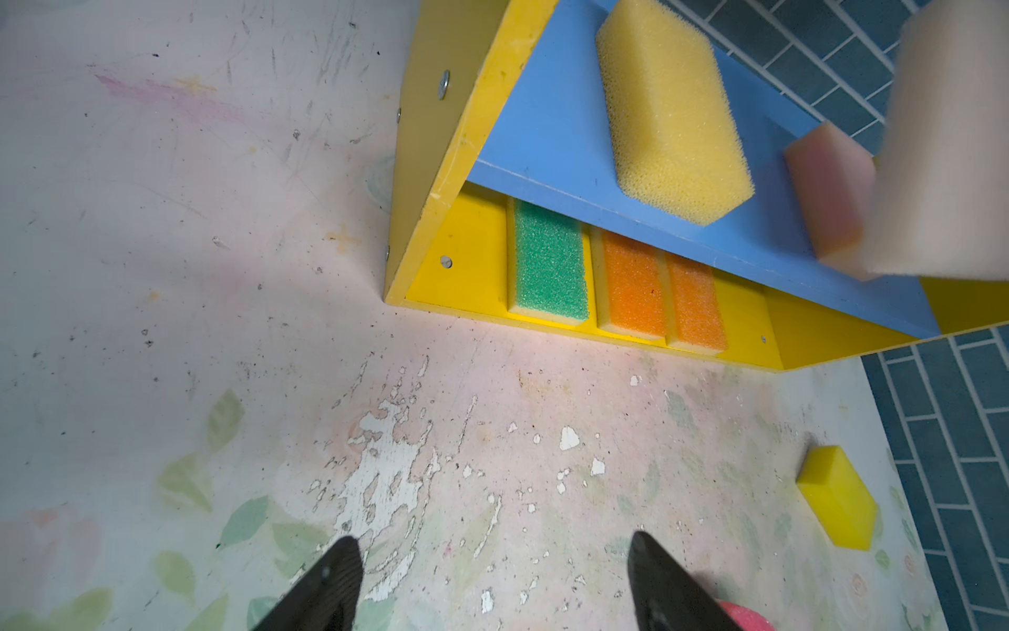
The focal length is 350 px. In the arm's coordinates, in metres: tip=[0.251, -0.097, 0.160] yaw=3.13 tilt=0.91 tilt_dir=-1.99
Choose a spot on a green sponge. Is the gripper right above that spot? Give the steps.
Green sponge: at (548, 292)
Where the gripper would land: (376, 510)
Gap right in the picture ≈ 0.113 m
Gap up in the picture ≈ 0.150 m
Picture right, in the arm's axes = (cos(yaw), sin(yaw)) = (cos(3.13), sin(3.13)) = (-1.000, 0.012)
Picture up, in the arm's axes = (-sin(yaw), cos(yaw)) = (-0.012, -1.000)
Move = gap right × picture right + gap up × picture up = 0.113 × (-1.000, 0.012) + 0.150 × (-0.012, -1.000) = (-0.115, -0.149) m
Target = tip + move = (0.251, -0.097) + (-0.115, -0.149) = (0.136, -0.246) m
Distance to move = √((-0.115)² + (-0.149)²) = 0.188 m
Lined up (within 0.02 m)? 0.188 ≥ 0.02, so no
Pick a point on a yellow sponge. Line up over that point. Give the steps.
Yellow sponge: at (678, 150)
Where the gripper would land: (376, 510)
Gap right in the picture ≈ 0.085 m
Gap up in the picture ≈ 0.149 m
Picture right, in the arm's axes = (cos(yaw), sin(yaw)) = (cos(3.13), sin(3.13)) = (-1.000, 0.012)
Picture up, in the arm's axes = (-sin(yaw), cos(yaw)) = (-0.012, -1.000)
Move = gap right × picture right + gap up × picture up = 0.085 × (-1.000, 0.012) + 0.149 × (-0.012, -1.000) = (-0.087, -0.148) m
Target = tip + move = (0.251, -0.097) + (-0.087, -0.148) = (0.164, -0.245) m
Distance to move = √((-0.087)² + (-0.148)²) = 0.172 m
Already lined up (within 0.02 m)? 0.172 ≥ 0.02, so no
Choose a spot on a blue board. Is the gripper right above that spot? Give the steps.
Blue board: at (544, 161)
Where the gripper would land: (376, 510)
Gap right in the picture ≈ 0.031 m
Gap up in the picture ≈ 0.143 m
Picture right, in the arm's axes = (cos(yaw), sin(yaw)) = (cos(3.13), sin(3.13)) = (-1.000, 0.012)
Picture up, in the arm's axes = (-sin(yaw), cos(yaw)) = (-0.012, -1.000)
Move = gap right × picture right + gap up × picture up = 0.031 × (-1.000, 0.012) + 0.143 × (-0.012, -1.000) = (-0.033, -0.143) m
Target = tip + move = (0.251, -0.097) + (-0.033, -0.143) = (0.218, -0.240) m
Distance to move = √((-0.033)² + (-0.143)²) = 0.147 m
Lined up (within 0.02 m)? 0.147 ≥ 0.02, so no
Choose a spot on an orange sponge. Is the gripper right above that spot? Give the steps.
Orange sponge: at (625, 261)
Where the gripper would land: (376, 510)
Gap right in the picture ≈ 0.206 m
Gap up in the picture ≈ 0.201 m
Picture right, in the arm's axes = (cos(yaw), sin(yaw)) = (cos(3.13), sin(3.13)) = (-1.000, 0.012)
Picture up, in the arm's axes = (-sin(yaw), cos(yaw)) = (-0.012, -1.000)
Move = gap right × picture right + gap up × picture up = 0.206 × (-1.000, 0.012) + 0.201 × (-0.012, -1.000) = (-0.208, -0.199) m
Target = tip + move = (0.251, -0.097) + (-0.208, -0.199) = (0.043, -0.296) m
Distance to move = √((-0.208)² + (-0.199)²) = 0.288 m
Lined up (within 0.02 m)? 0.288 ≥ 0.02, so no
